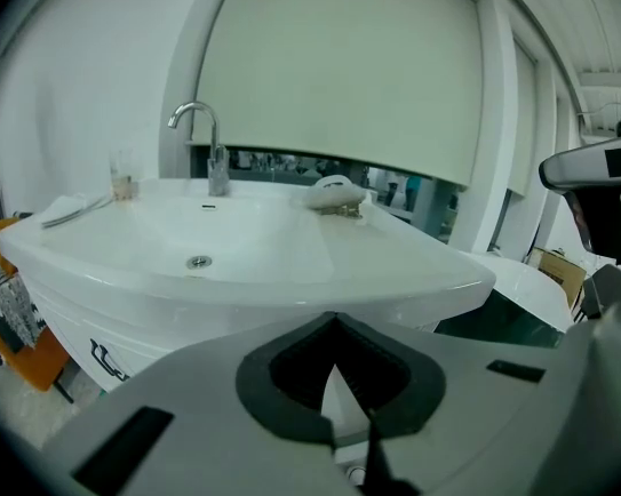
- Find the distance between the tap at 217,173 and the spot at 256,124. Answer in a sentence. Don't guess: give 'unknown' if it isn't shown.
- Going straight from the tap at 217,173 to the spot at 256,124 covers 0.344 metres.
- Give me the depth of the spot at 356,311. Answer in a sentence.
- Along the camera's viewing axis, the spot at 356,311 is 0.138 metres out.
- Give me the range from the camera to the spot at 400,104. Answer in a sentence.
- The distance from the camera to the spot at 400,104 is 0.567 metres.
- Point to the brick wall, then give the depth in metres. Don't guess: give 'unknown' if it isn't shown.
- unknown
